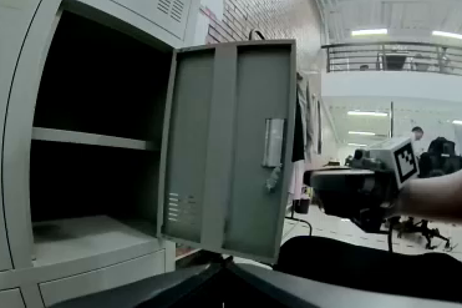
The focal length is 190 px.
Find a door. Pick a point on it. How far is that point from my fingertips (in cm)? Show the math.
Where the fingertips would meet: pixel (244, 262), depth: about 11.0 cm
Door: pixel (231, 165), depth: about 35.3 cm
Forward = object depth - fingertip depth = 35.3 - 11.0 = 24.3 cm
Right of the fingertips: about -0.8 cm
Down from the fingertips: about -7.4 cm
Total distance = sqrt(forward^2 + right^2 + down^2) = sqrt(24.3^2 + (-0.8)^2 + (-7.4)^2) = 25.4 cm
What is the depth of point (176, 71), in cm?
38.1
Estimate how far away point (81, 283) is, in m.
0.245
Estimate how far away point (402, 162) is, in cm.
22.9
